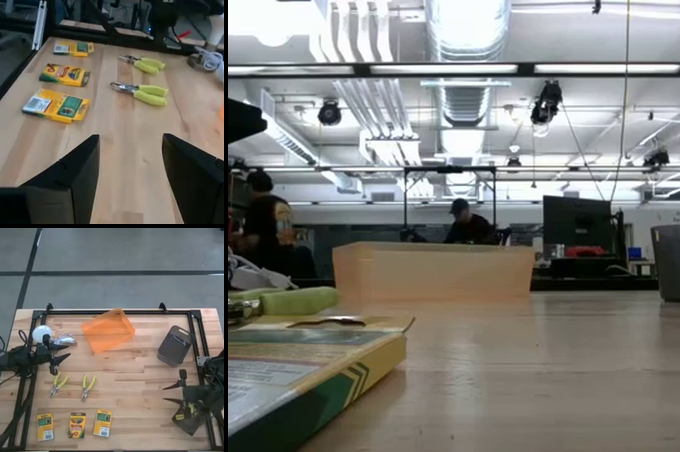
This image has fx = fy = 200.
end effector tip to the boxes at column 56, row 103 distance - 12.5 inches.
